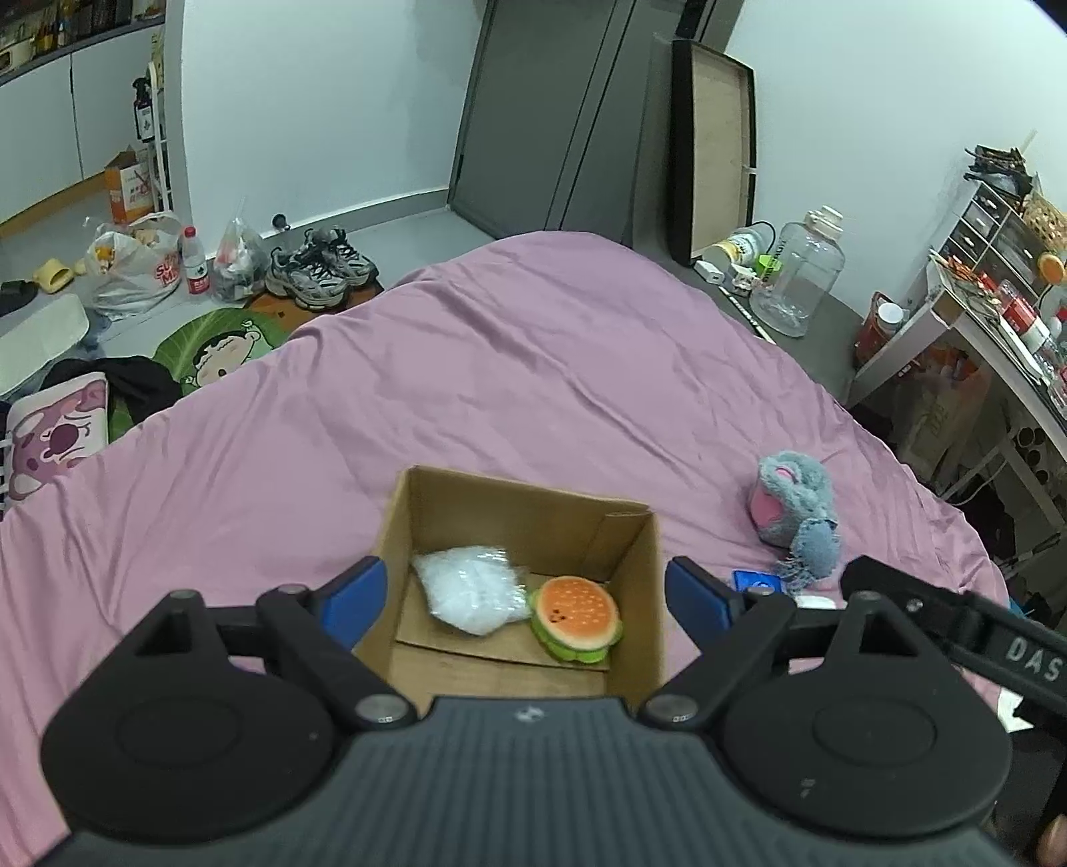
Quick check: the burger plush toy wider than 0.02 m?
yep
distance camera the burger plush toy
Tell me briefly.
The burger plush toy lies at roughly 0.297 m from the camera.
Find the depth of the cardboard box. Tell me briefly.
The estimated depth of the cardboard box from the camera is 0.288 m.
